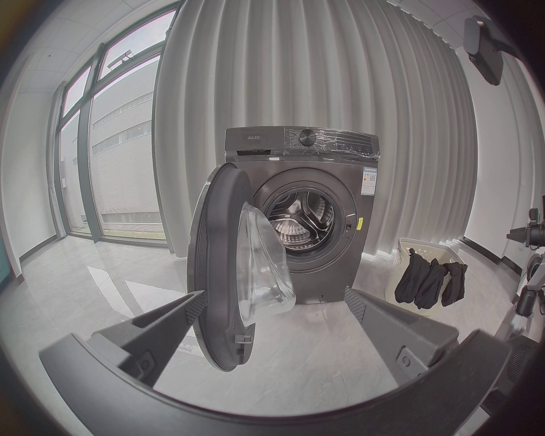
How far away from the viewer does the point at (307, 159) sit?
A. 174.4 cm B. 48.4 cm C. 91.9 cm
B
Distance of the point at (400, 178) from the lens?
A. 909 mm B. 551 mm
A
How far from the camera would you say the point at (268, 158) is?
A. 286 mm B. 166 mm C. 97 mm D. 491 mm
D
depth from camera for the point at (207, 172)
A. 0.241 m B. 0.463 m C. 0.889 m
C
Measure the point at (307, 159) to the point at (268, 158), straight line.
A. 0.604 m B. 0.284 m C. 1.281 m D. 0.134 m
D
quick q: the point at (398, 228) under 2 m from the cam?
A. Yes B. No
A
